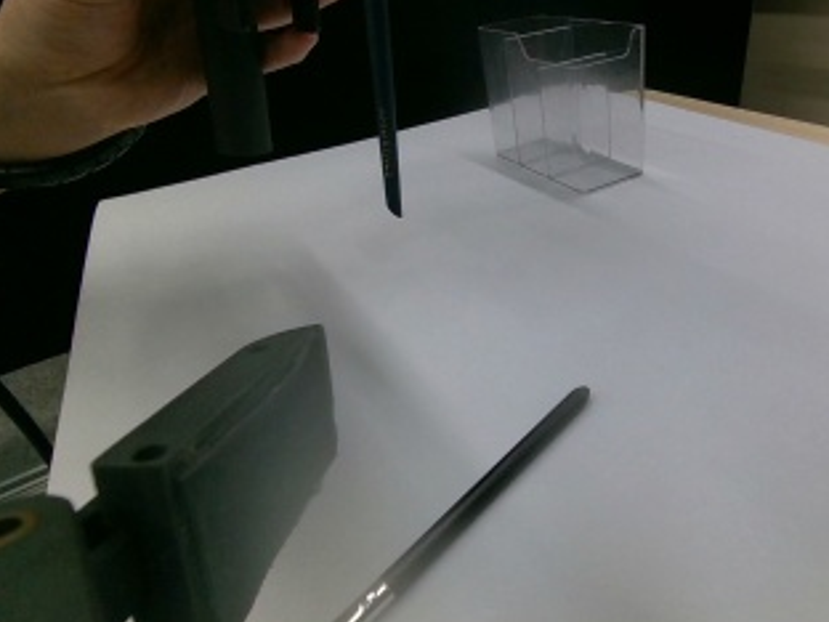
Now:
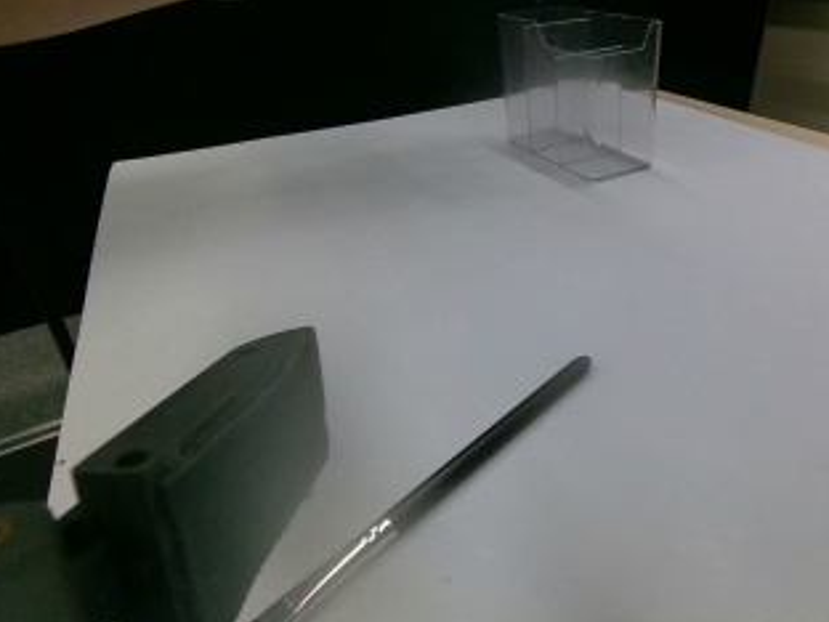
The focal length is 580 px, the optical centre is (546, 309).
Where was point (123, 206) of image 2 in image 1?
[109, 246]
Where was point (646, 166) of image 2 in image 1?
[638, 173]
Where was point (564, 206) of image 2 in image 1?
[556, 220]
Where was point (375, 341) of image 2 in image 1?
[368, 379]
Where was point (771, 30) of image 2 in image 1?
[758, 18]
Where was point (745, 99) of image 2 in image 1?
[735, 92]
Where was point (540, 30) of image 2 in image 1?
[521, 42]
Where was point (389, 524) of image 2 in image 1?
[386, 588]
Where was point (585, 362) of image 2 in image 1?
[584, 393]
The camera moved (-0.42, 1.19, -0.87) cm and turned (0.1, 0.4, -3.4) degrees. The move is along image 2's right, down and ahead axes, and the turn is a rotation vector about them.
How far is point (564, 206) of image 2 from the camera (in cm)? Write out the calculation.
Same point in image 1: (556, 220)
Lens distortion: small
Corrected for the turn = (556, 220) rotated by (-0.1, -0.4, 3.4) degrees = (557, 222)
Disparity in y = 222 - 206 = 16 px
Pixels from centre = 222 - 309 = -87 px
Depth = (focal length × move down - pixels from centre × move ahead) / disparity = (580 × 1.19 - (-87) × (-0.87)) / 16 = (690.2 - 75.69) / 16 = 614.51 / 16 = 38.4 cm
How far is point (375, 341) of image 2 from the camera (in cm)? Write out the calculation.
Same point in image 1: (368, 379)
Lens distortion: small
Corrected for the turn = (368, 379) rotated by (-0.1, -0.4, 3.4) degrees = (360, 369)
Disparity in y = 369 - 341 = 28 px
Pixels from centre = 369 - 309 = 60 px
Depth = (focal length × move down - pixels from centre × move ahead) / disparity = (580 × 1.19 - 60 × (-0.87)) / 28 = (690.2 - (-52.2)) / 28 = 742.4 / 28 = 26.5 cm
